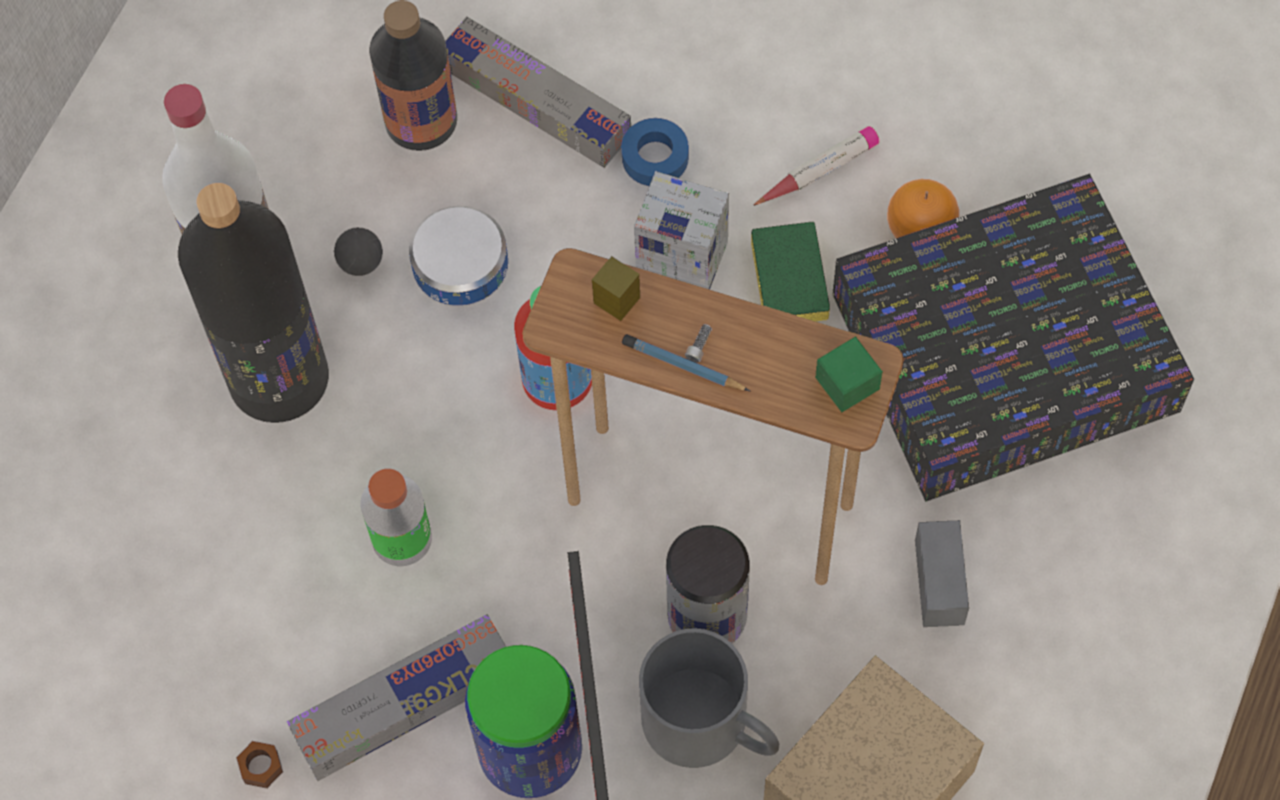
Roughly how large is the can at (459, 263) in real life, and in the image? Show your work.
Real size ≈ 8.9 cm
Opposite edges: (450, 206), (466, 304)
Size in pixels = √((466 − 450)² + (304 − 206)²) = 99 px
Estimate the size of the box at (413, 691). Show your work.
Real size ≈ 18.2 cm
Opposite edges: (302, 751), (504, 643)
Size in pixels = √((504 − 302)² + (751 − 643)²) = 229 px
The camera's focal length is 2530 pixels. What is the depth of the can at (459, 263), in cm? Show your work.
Depth = focal length × real size ÷ size in pixels = 2530 × 8.9 ÷ 99 = 227.4 cm
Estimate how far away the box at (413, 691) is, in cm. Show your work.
Depth = focal length × real size ÷ size in pixels = 2530 × 18.2 ÷ 229 = 201.1 cm
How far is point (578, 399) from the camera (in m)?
2.167
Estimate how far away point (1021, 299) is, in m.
2.131
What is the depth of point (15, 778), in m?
2.045
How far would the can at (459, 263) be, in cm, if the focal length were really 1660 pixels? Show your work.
Depth = focal length × real size ÷ size in pixels = 1660 × 8.9 ÷ 99 = 149.2 cm
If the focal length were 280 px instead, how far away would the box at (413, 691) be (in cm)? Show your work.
Depth = focal length × real size ÷ size in pixels = 280 × 18.2 ÷ 229 = 22.3 cm
